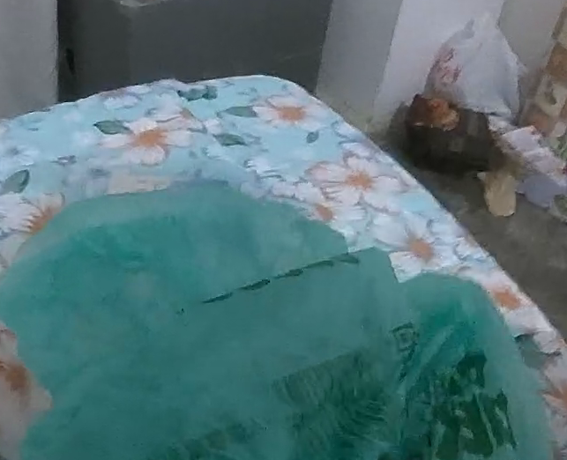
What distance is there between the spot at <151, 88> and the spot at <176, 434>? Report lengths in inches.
16.2 in
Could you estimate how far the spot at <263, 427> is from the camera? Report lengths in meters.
Its depth is about 0.099 m.
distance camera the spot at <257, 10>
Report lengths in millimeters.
Close to 1057 mm.
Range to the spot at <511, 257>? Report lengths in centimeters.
It's about 117.2 cm away.
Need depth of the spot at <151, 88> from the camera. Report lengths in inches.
About 18.0 in from the camera.
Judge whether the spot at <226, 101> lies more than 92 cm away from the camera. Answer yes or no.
no
